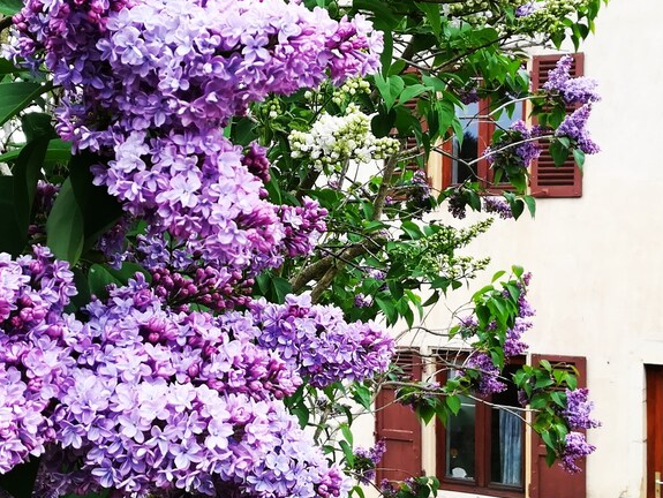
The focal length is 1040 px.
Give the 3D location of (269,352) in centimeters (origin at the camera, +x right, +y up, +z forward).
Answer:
(-8, -13, 130)

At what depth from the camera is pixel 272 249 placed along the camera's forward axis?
1.19 meters

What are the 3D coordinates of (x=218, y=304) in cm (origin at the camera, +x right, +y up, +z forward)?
(-14, -7, 133)

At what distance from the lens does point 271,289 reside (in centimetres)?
248

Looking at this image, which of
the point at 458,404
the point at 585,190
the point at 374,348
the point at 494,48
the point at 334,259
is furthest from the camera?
the point at 585,190

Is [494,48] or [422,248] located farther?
[422,248]

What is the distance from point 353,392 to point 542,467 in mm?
6580

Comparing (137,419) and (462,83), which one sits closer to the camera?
(137,419)

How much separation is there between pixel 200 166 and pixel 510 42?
2.89 metres

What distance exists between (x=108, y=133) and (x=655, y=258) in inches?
322

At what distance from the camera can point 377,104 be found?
2.92m

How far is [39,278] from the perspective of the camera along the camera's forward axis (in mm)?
1051

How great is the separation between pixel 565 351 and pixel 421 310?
16.4 ft

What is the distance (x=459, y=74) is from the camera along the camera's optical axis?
2.91 m

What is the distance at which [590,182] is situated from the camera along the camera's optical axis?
350 inches

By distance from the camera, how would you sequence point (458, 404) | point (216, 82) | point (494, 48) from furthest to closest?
point (458, 404), point (494, 48), point (216, 82)

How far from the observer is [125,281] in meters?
1.29

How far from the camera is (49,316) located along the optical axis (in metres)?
1.03

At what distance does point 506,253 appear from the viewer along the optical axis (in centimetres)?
916

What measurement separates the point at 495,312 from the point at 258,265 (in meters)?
3.05

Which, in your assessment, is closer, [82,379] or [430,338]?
[82,379]

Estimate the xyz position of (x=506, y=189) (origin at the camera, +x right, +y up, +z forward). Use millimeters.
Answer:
(856, 292, 5122)

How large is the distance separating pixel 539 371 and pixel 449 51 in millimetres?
2623
